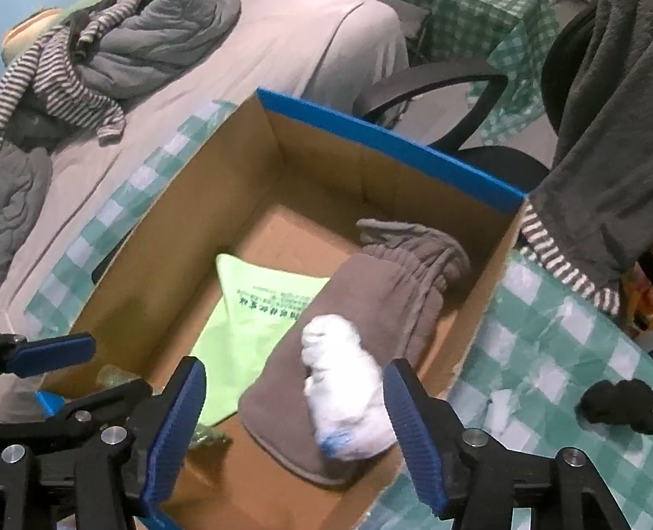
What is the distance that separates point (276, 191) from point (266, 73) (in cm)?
60.3

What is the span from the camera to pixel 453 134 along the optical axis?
0.617 meters

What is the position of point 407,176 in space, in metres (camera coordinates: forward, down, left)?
(0.258, -0.065, -0.060)

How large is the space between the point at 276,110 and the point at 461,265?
191mm

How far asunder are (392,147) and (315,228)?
0.401 feet

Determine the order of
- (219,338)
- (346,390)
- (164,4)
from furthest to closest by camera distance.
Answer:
(164,4), (219,338), (346,390)

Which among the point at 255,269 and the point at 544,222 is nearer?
the point at 255,269

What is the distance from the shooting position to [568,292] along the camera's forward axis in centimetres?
28.0

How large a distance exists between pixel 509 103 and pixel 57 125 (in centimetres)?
157.5

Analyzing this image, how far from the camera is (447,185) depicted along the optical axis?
237mm

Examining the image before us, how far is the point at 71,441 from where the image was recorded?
3.81 inches

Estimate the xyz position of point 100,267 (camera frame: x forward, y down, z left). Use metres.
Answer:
(0.350, 0.001, 0.253)

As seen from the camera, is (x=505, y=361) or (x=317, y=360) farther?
(x=505, y=361)

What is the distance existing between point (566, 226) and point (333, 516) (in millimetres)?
552

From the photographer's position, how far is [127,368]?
0.926 ft

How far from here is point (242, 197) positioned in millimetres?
326

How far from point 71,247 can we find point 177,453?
0.393 meters

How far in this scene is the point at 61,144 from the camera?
0.859 m

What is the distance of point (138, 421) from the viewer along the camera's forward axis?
78mm

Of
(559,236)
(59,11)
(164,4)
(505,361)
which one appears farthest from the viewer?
(59,11)

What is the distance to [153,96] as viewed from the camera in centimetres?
84.2

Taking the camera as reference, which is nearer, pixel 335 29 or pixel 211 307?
pixel 211 307

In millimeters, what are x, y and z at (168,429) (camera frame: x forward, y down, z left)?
(78, 41, 39)
